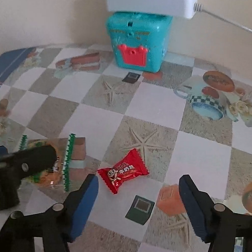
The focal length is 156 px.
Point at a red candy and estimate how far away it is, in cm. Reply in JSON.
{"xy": [123, 173], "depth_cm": 13.6}
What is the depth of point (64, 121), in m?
0.19
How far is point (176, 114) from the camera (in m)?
0.18
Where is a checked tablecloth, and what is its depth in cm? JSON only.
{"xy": [206, 134], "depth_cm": 16.9}
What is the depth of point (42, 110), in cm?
20.1
